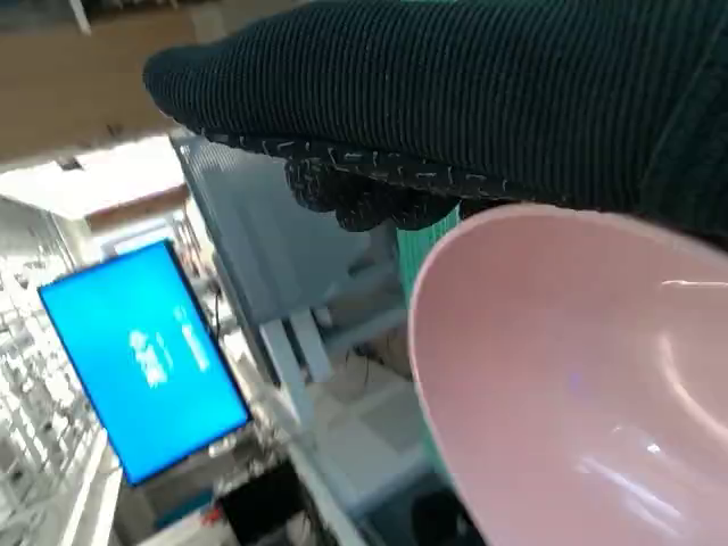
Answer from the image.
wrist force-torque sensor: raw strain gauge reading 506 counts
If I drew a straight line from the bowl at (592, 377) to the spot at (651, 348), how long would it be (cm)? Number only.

2

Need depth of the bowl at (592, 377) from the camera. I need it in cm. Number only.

15

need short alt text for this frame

Tilted, blurry wrist-camera view of a dark ribbed gripper finger close to a pink object, with a lit screen in a cluttered room behind.

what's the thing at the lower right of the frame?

It's a shiny pink bowl, partly cut off by the edge of the frame.

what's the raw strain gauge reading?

The raw strain gauge reading is 506 counts.

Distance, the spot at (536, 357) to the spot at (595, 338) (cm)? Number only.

2

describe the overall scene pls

The camera is tilted in a cluttered indoor space, with a dark ribbed finger across the top and a glossy pink bowl close up on the right. Behind them are a lit blue screen with white markings on the left, grey panels in the middle and bright light at the upper left. The background is blurry.

